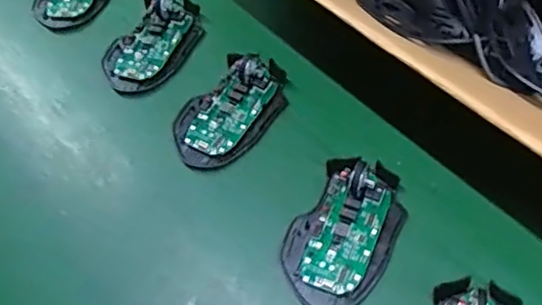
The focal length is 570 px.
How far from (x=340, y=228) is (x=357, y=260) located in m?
0.026

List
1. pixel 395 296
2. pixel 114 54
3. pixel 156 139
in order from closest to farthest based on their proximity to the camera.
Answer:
pixel 395 296
pixel 156 139
pixel 114 54

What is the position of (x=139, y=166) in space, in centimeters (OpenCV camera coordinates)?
(-10.5, 1.1, 48.3)

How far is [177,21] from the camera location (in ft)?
1.837

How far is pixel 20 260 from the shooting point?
19.45 inches

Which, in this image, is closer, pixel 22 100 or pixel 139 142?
pixel 139 142

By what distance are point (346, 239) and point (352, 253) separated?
0.011 m

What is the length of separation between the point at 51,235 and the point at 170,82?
6.30 inches

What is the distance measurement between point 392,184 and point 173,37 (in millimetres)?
259

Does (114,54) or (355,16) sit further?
(114,54)

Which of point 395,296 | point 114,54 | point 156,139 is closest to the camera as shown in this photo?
point 395,296

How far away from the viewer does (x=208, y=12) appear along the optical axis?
566mm

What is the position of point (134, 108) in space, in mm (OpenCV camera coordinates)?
(-118, -39, 521)

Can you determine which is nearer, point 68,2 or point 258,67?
point 258,67

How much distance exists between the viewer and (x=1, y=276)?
492 millimetres

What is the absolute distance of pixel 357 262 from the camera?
1.311ft

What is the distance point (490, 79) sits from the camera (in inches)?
14.55

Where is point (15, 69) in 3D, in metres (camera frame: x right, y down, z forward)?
(-0.240, -0.080, 0.575)

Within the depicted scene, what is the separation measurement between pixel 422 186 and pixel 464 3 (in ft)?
0.465

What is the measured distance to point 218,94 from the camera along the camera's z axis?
19.70 inches

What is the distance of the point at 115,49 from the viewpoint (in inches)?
21.72

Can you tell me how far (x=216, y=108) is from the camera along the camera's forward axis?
1.621 feet

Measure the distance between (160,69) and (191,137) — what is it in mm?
91
